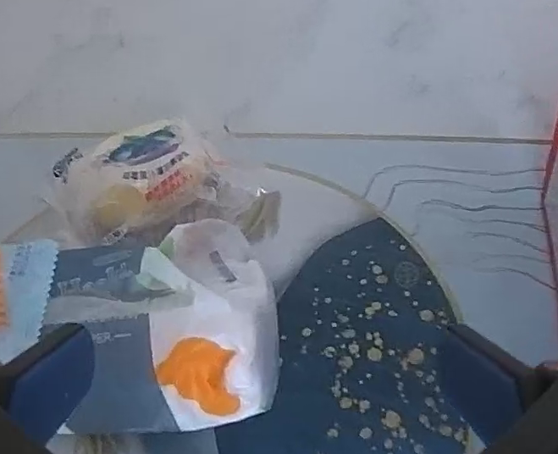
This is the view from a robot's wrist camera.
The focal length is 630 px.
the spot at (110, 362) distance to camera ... 21.3 centimeters
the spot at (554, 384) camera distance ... 9.1 centimeters
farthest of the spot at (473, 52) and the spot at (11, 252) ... the spot at (473, 52)
